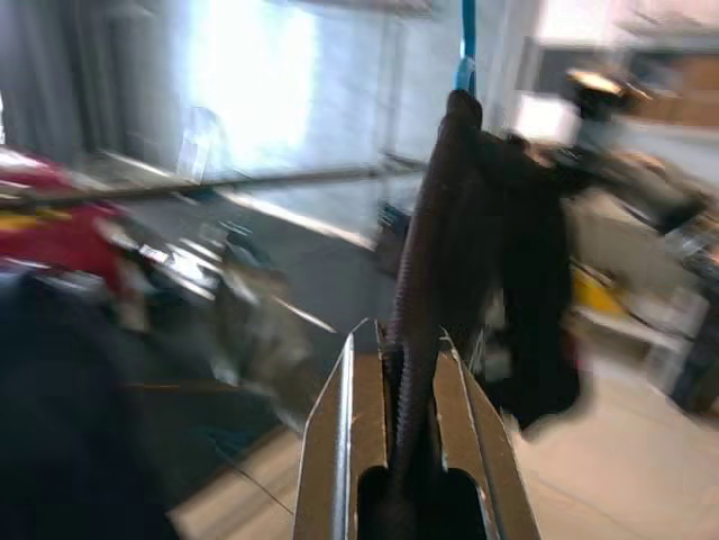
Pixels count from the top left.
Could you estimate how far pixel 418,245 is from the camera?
9.5 cm
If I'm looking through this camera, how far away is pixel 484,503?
6.1 cm
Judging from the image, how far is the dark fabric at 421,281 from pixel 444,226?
1.6 cm
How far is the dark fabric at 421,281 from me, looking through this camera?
9.0 cm
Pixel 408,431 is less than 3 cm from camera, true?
no
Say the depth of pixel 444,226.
9.9 cm
